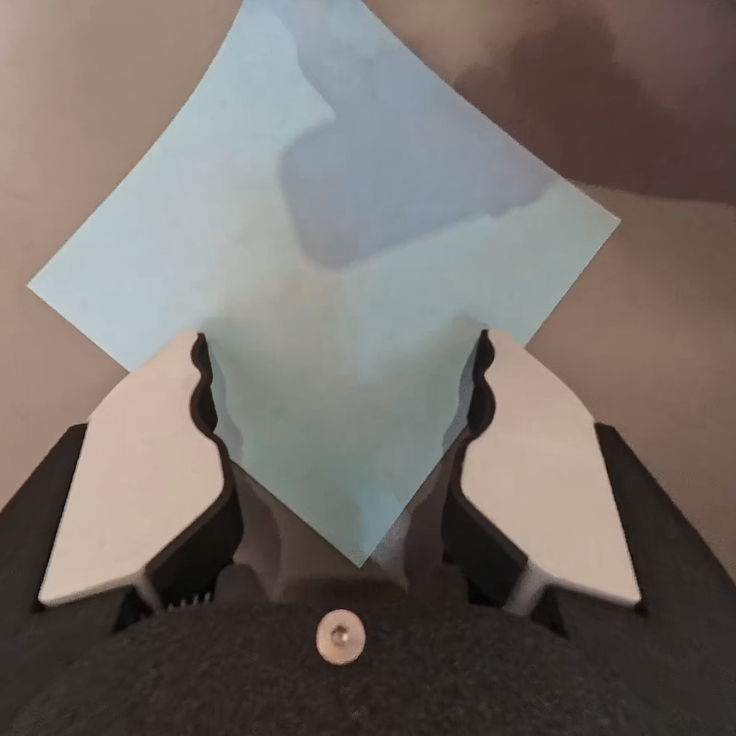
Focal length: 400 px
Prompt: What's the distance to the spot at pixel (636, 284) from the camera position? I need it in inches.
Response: Approximately 5.9 inches.

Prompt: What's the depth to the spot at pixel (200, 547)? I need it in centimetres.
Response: That's 6.6 centimetres.

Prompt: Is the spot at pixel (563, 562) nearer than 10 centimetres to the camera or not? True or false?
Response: true

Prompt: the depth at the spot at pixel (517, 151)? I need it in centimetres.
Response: 15.3 centimetres or so.

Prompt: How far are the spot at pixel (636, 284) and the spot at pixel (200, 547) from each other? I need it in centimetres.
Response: Roughly 16.2 centimetres.

